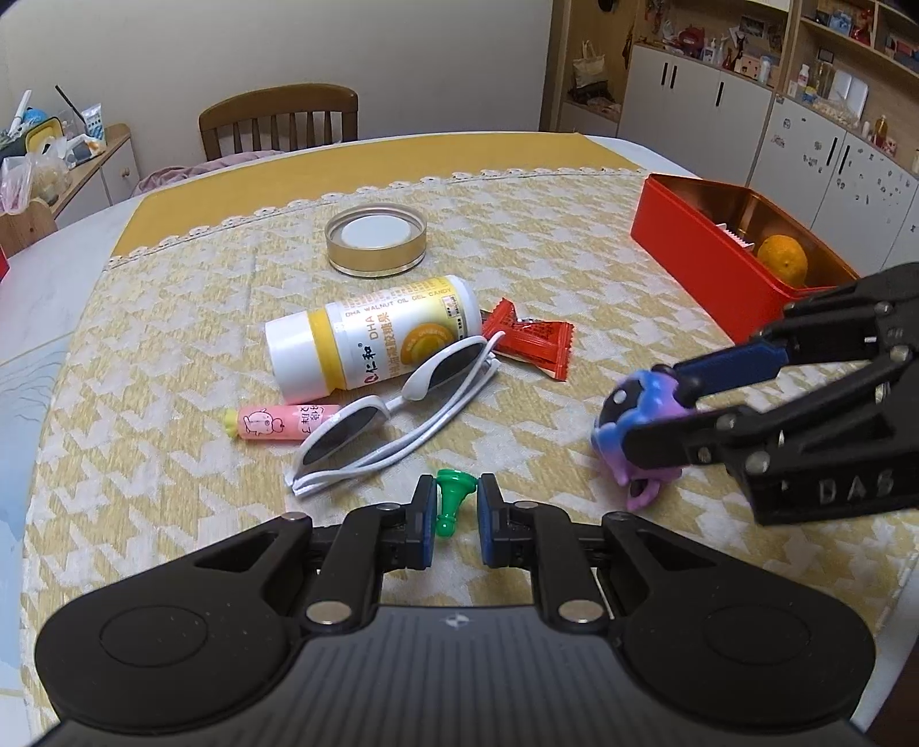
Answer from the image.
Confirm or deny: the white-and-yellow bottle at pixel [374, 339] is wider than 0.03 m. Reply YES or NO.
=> YES.
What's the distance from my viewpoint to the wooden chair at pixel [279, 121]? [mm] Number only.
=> 912
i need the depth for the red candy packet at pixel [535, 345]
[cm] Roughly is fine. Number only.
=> 23
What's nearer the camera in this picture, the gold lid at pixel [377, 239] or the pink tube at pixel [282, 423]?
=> pink tube
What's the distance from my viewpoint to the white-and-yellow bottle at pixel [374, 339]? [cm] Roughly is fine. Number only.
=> 20
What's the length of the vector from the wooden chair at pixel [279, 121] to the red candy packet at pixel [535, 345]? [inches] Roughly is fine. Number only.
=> 42
